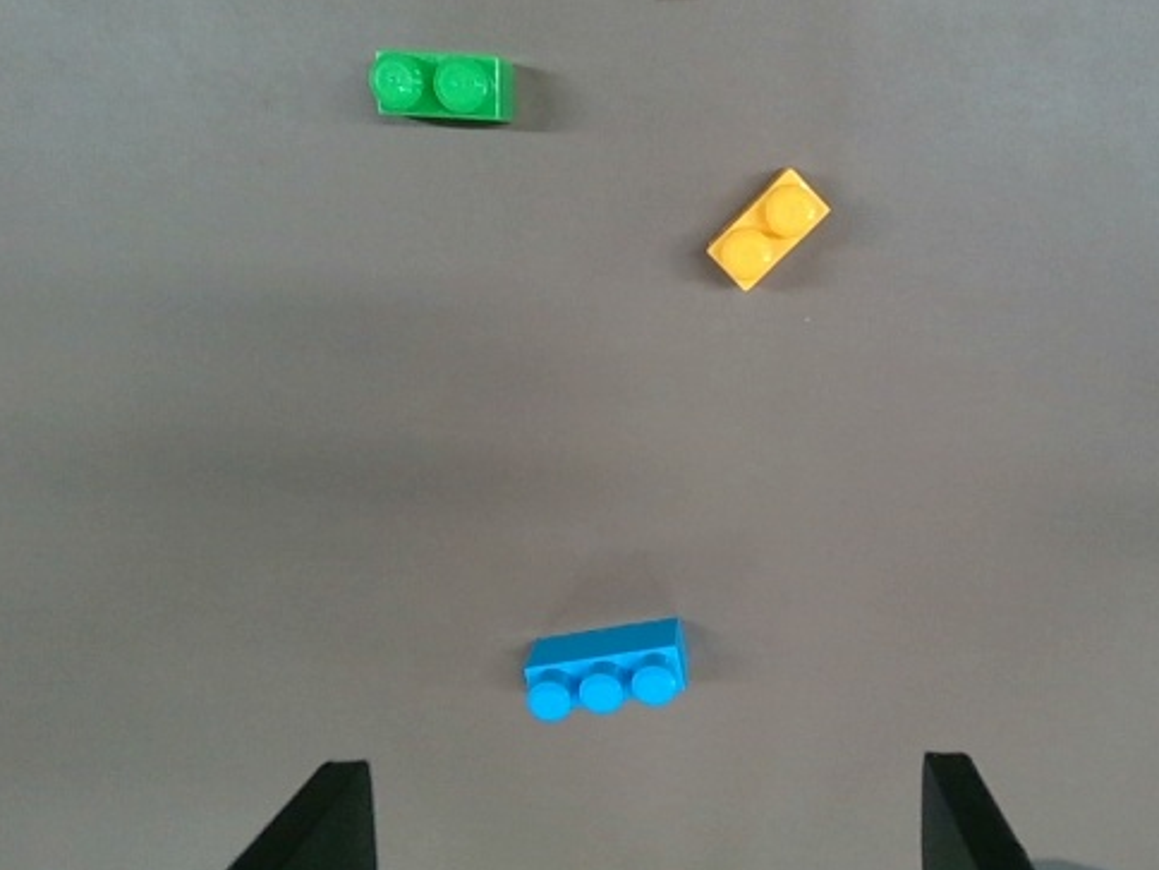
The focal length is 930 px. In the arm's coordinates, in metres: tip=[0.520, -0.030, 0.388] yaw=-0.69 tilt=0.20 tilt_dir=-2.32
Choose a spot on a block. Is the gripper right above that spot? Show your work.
Block: at (599, 669)
Where the gripper would land: (701, 335)
Offset right in the image ~ -0.065 m
Offset up in the image ~ -0.193 m
Image right, in the arm's axes = (cos(yaw), sin(yaw)) = (cos(-0.69), sin(-0.69)) = (0.771, -0.637)
Image up, in the arm's axes = (-sin(yaw), cos(yaw)) = (0.637, 0.771)
Move = offset right * image right + offset up * image up = -0.065 * (0.771, -0.637) + (-0.193) * (0.637, 0.771) = (-0.173, -0.107) m
Target = tip + move = (0.520, -0.030) + (-0.173, -0.107) = (0.347, -0.137) m
Distance to move = sqrt((-0.173)**2 + (-0.107)**2) = 0.203 m
Lined up (within 0.02 m)? 0.203 >= 0.02, so no
